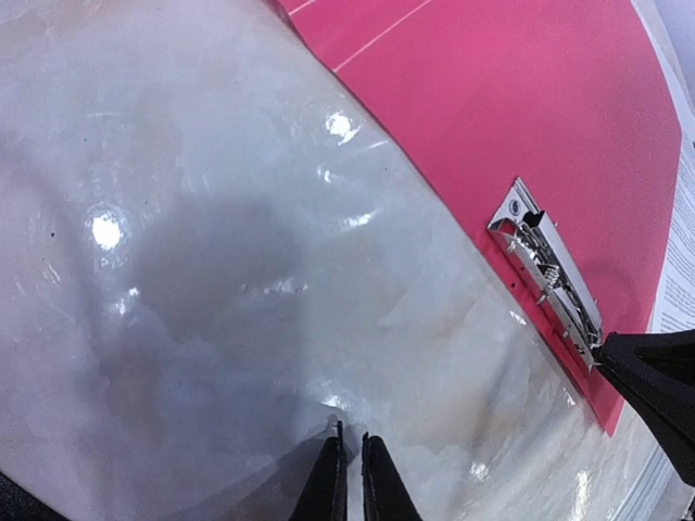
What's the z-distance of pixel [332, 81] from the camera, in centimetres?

about 9.6 cm

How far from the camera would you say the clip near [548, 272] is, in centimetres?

about 12.7 cm

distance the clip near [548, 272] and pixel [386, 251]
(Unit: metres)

about 0.068 m

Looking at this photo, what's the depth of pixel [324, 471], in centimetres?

about 7.5 cm

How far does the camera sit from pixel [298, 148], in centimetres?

about 9.2 cm

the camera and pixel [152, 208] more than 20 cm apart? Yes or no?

no

